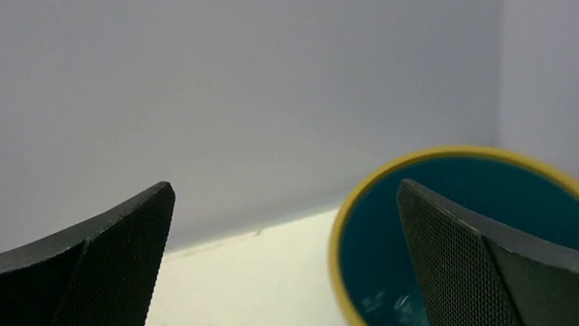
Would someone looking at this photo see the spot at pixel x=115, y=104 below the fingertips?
No.
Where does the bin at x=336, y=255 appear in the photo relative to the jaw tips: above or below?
Below.
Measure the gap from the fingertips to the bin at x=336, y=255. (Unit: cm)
24.6 centimetres.
